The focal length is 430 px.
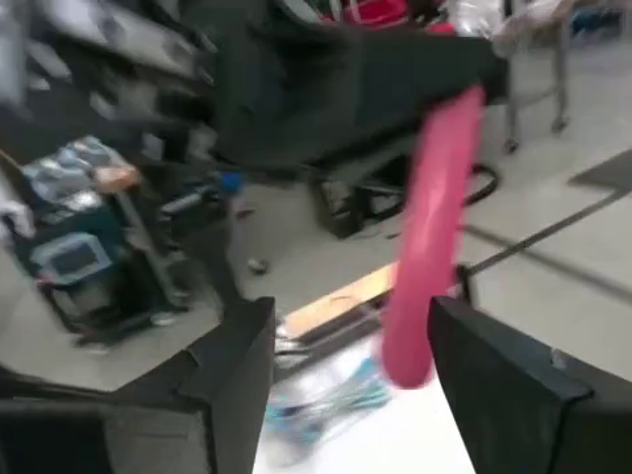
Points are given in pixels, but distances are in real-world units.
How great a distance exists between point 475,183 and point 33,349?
3532mm

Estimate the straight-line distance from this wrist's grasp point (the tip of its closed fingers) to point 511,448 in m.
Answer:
0.05

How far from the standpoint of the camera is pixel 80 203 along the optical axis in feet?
8.08

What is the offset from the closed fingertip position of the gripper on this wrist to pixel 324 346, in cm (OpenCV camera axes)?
(0.6, 18.4, 67.7)

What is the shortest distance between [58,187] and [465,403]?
9.164 ft

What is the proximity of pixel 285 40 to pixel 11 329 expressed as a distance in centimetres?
425.1

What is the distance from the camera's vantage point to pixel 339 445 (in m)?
0.60

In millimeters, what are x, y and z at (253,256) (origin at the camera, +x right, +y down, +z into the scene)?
(-507, 153, 3422)

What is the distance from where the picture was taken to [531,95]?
152.35 inches

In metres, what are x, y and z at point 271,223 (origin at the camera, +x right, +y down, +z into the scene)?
(-0.410, -0.128, 3.922)

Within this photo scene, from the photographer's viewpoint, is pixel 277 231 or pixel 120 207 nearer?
pixel 120 207

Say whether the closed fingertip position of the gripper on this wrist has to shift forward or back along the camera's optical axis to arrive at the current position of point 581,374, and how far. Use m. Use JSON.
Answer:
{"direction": "back", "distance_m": 0.044}

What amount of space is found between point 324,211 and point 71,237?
5.639 ft

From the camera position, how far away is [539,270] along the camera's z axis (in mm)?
2183

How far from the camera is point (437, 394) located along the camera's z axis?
635 mm

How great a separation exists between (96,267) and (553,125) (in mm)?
3932

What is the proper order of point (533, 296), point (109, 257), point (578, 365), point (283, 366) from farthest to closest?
point (109, 257), point (533, 296), point (283, 366), point (578, 365)

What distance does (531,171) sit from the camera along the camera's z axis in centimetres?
323.2

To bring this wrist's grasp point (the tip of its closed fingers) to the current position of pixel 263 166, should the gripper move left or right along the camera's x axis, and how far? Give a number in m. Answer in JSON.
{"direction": "left", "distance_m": 0.027}

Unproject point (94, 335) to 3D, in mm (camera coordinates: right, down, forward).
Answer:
(-1449, 639, 2729)

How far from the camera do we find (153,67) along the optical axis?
13.1 centimetres

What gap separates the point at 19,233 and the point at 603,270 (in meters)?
3.11

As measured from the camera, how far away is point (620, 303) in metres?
1.82

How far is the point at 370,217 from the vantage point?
3281 mm

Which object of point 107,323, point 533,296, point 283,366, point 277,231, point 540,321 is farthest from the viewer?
point 277,231

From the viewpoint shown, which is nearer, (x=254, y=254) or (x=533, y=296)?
(x=533, y=296)

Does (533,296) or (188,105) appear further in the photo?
(533,296)
